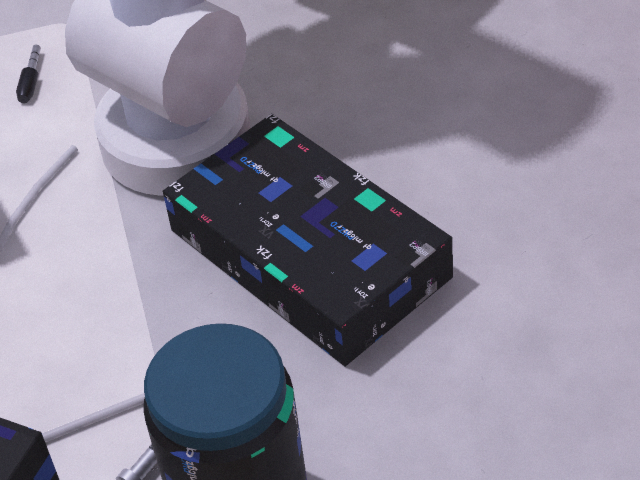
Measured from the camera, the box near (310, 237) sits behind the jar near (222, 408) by 7.5 inches.
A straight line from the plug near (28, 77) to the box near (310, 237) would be 11.5 inches long.
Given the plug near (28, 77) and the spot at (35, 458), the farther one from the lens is the plug near (28, 77).
